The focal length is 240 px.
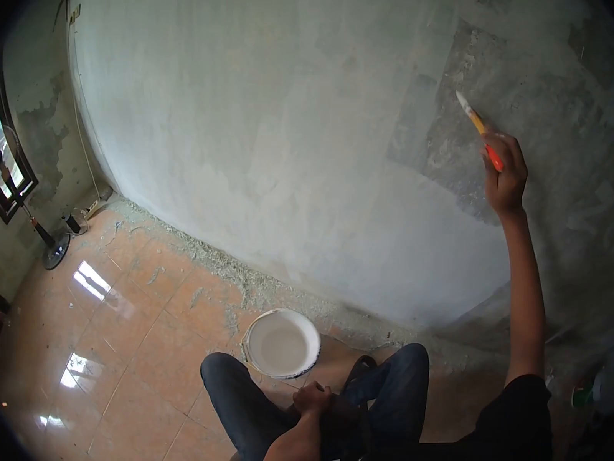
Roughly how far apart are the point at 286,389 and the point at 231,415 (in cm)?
58.0

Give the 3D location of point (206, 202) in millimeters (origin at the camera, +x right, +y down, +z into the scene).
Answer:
(-442, -121, 962)

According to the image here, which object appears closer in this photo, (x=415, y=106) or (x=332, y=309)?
(x=415, y=106)

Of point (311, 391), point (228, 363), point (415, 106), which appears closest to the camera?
point (415, 106)

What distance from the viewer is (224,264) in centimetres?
121.7

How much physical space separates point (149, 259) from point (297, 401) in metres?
1.162

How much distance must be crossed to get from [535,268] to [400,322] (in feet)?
3.010

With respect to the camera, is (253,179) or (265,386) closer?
(253,179)

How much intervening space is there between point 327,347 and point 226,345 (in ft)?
1.554

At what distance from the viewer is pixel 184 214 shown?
45.24 inches

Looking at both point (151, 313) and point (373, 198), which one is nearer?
point (373, 198)

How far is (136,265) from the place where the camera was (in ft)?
3.737

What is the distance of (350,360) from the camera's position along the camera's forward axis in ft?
3.214

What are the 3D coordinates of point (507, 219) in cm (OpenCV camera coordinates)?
(29.8, -1.5, 25.8)

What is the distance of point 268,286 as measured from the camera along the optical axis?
1.184 m

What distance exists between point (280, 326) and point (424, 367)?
0.590 m

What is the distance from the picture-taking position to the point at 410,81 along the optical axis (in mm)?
362

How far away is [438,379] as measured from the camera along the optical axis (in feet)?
3.031

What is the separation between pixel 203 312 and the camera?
3.436 feet

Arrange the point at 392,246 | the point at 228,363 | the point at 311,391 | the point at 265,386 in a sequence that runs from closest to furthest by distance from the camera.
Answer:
1. the point at 228,363
2. the point at 311,391
3. the point at 392,246
4. the point at 265,386

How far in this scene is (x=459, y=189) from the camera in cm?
47.9

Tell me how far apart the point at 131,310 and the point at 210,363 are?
0.915 m

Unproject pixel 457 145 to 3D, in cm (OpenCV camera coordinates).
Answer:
(32.5, -18.3, 41.0)
